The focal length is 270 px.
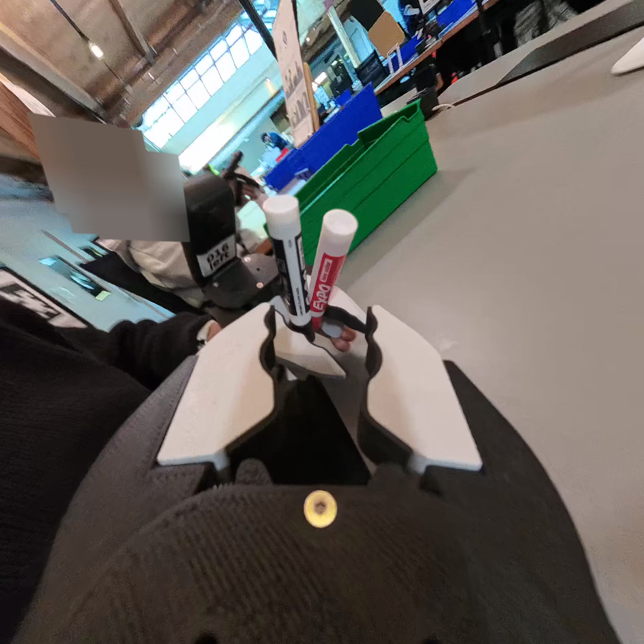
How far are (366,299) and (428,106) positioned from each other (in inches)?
24.93

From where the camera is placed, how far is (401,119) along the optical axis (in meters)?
0.383

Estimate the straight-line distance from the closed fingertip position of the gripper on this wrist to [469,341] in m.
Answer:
0.128

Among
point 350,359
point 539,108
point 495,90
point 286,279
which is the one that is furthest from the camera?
point 495,90

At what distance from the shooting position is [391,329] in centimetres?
10.9

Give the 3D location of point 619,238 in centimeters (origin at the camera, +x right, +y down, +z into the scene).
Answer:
(20.1, -5.7, 18.3)

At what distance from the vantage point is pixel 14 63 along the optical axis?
3087 millimetres

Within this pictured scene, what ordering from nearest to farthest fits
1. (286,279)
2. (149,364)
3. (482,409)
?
(482,409), (286,279), (149,364)

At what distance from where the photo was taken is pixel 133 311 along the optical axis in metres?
4.361

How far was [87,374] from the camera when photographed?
0.262 m

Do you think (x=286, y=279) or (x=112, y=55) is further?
(x=112, y=55)

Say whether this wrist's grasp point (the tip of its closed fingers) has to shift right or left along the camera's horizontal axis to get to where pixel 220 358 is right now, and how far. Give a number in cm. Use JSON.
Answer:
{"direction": "left", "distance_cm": 3.4}

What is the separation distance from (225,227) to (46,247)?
550.2 centimetres

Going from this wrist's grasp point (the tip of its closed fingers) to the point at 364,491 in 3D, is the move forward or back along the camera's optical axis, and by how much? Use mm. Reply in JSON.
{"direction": "back", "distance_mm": 92}

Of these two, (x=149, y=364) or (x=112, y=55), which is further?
(x=112, y=55)

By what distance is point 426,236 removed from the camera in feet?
1.106

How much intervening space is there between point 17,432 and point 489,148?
0.582 m

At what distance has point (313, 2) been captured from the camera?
480.1 cm

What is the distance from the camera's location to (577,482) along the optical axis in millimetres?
123

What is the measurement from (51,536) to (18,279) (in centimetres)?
111.3

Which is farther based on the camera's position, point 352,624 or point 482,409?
point 482,409

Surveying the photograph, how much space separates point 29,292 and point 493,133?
128.8cm

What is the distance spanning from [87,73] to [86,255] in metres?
2.707

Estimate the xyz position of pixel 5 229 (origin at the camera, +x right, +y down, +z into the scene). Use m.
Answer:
(-4.166, -1.212, 3.556)

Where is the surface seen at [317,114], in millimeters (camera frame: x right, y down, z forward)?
(-19, -815, 1063)

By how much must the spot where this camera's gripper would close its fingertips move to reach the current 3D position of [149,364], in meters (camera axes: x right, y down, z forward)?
(-0.215, 0.060, 0.192)

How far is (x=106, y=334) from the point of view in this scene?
36.2 cm
